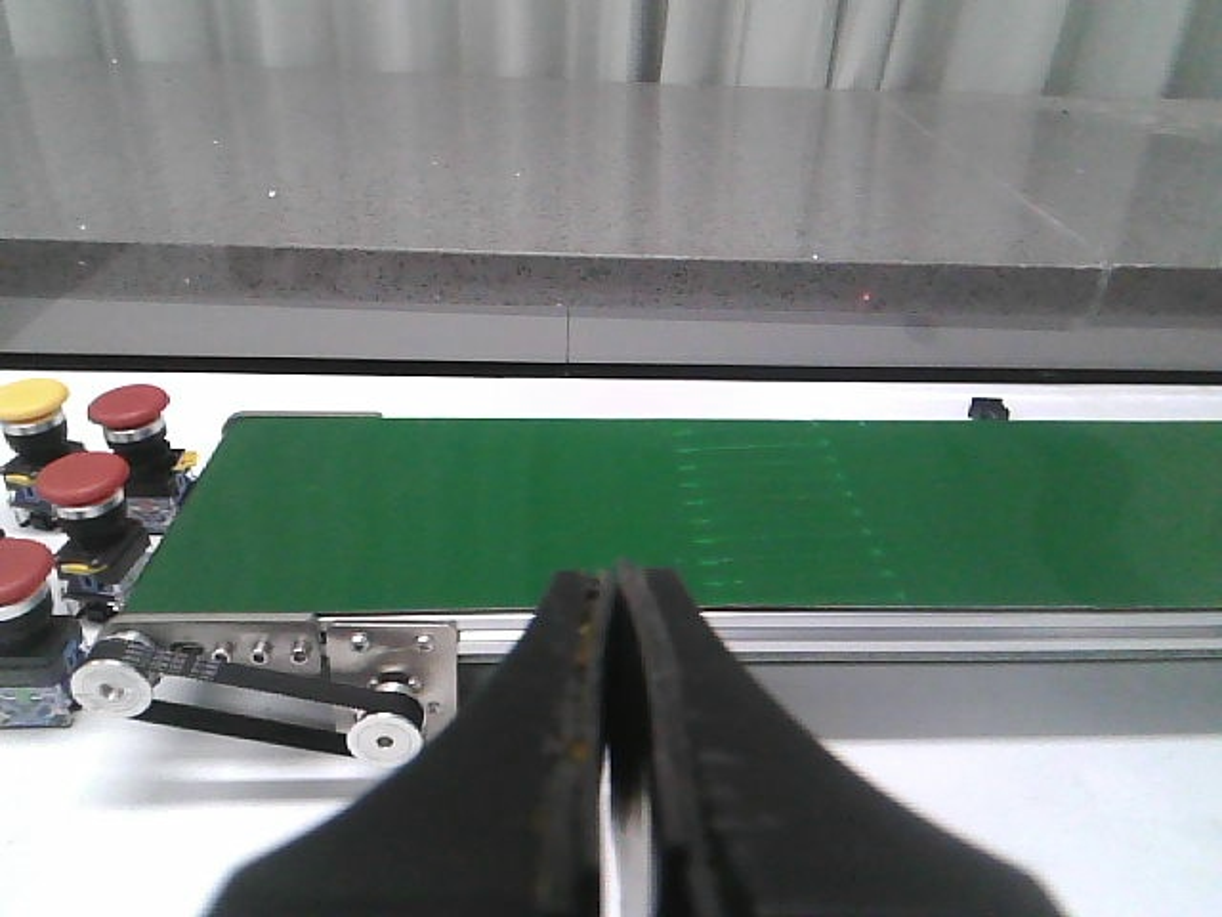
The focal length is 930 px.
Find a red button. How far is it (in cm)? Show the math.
Location: (134, 405)
Edge pixels: (90, 406), (167, 406)
Apparent size = 167 - 90 = 77 px
True size: about 3.7 cm
Distance from the camera = focal length * true size / apparent size = 930 * 3.7 / 77 = 44.7 cm
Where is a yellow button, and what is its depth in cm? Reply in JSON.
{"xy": [31, 400], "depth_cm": 48.2}
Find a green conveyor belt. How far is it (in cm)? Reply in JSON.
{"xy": [316, 514], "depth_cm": 41.2}
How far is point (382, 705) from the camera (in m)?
0.351
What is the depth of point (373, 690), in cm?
35.5
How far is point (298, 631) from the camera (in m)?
0.355
